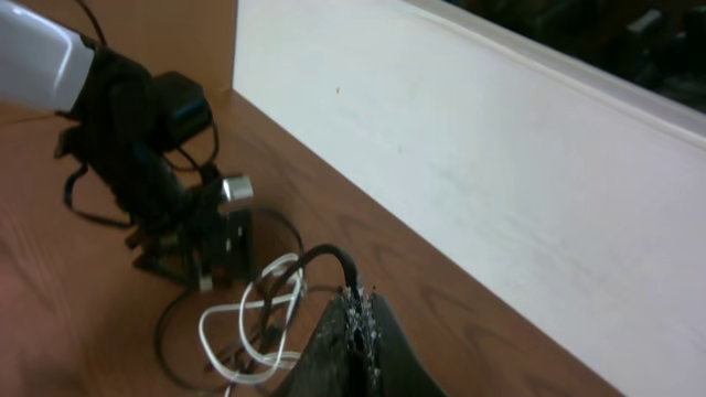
Can you tell how far point 406,245 is from the camera in millimetres? Tell me briefly.
Answer: Point 406,245 sits about 680 millimetres away.
Based on this photo, what's the distance between point 140,185 and point 416,104 in millimetres? Tell me briefly.
Answer: About 454 millimetres.
Is the distance from the camera to point 33,363 smaller than the distance from the camera to point 316,84? Write 1 for yes and 0 for no.
Answer: 1
Which of these is closer to the viewer: point 140,185 or point 416,104? Tell me briefly.
Answer: Should be point 140,185.
Guess how far point 415,301 is from the lens. I need it in millimetres. Tell me briefly.
Answer: Close to 584 millimetres.
Tell me if point 515,261 is beyond 1000 millimetres from the camera. Write 1 for yes and 0 for no.
Answer: 0
